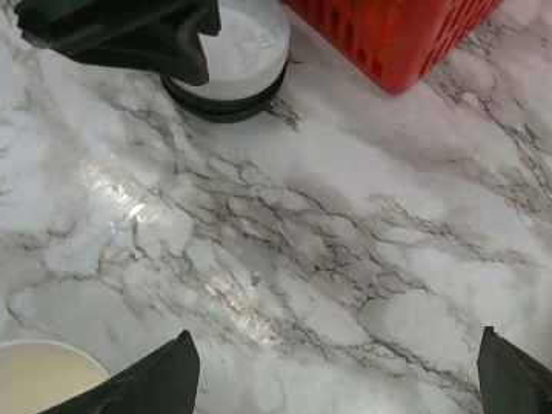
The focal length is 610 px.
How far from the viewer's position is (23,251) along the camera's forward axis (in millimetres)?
433

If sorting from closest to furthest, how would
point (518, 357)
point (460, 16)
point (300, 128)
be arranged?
point (518, 357) → point (460, 16) → point (300, 128)

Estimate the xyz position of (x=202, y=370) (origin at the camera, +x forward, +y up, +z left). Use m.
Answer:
(0.399, -0.108, 0.048)

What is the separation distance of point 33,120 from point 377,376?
0.305 metres

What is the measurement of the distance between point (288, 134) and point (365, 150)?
2.28 inches

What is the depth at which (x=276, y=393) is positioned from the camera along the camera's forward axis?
39.2 cm

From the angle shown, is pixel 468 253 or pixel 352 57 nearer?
pixel 468 253

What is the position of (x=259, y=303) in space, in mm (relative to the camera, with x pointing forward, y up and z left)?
(414, -66, 11)

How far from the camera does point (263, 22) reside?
1.479 feet

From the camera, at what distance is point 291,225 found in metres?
0.433

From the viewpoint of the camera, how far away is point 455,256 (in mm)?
421

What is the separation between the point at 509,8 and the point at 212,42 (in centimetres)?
24.6

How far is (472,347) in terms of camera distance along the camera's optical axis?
15.64 inches

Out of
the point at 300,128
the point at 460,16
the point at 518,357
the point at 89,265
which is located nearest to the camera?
the point at 518,357

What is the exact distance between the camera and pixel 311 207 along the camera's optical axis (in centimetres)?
43.8

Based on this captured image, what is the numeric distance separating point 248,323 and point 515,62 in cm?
29.5

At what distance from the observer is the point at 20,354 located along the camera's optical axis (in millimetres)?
303

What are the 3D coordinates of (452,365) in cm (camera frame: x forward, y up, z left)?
(39.3, -10.8, -12.0)

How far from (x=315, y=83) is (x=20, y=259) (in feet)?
0.799

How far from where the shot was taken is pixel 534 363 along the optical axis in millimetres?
116

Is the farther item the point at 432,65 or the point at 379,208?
the point at 432,65

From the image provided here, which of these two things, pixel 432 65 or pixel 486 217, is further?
pixel 432 65
